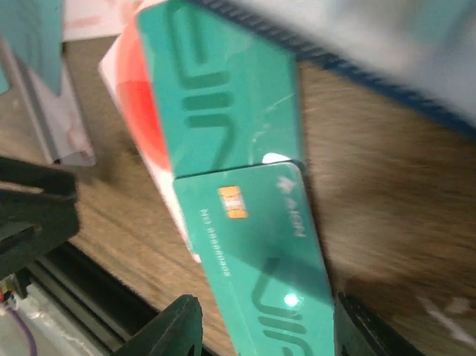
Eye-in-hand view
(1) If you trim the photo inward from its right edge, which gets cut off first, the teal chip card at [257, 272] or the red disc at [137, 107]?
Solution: the teal chip card
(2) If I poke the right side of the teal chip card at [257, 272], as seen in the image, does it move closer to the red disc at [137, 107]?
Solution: yes
